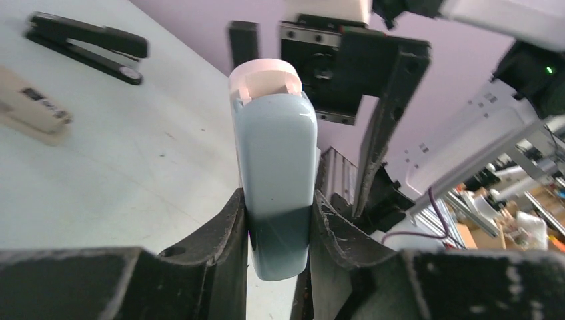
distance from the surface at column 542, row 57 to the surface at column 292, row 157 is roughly 16 inches
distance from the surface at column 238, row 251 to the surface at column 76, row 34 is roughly 19 inches
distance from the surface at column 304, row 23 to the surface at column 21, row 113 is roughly 12 inches
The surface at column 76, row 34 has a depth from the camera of 16 inches.
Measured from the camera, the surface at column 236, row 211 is 4 inches away.
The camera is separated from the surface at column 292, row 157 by 4 inches.
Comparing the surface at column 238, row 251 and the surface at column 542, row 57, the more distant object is the surface at column 542, row 57.
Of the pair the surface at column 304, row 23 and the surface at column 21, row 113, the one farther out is the surface at column 21, row 113.
